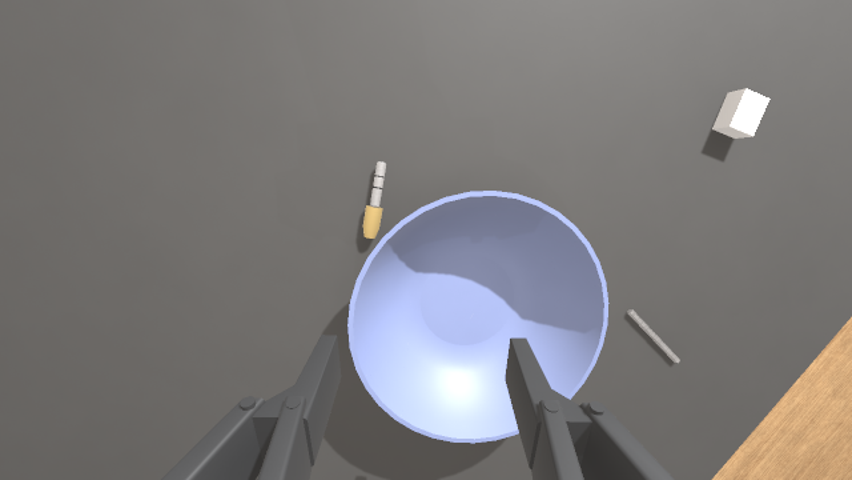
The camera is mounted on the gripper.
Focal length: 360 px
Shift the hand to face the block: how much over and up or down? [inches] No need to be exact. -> 9 inches right, then 4 inches up
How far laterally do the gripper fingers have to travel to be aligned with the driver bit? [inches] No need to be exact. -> 7 inches right
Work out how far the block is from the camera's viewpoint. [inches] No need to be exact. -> 10 inches
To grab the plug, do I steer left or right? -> left
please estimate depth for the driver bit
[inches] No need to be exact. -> 11 inches
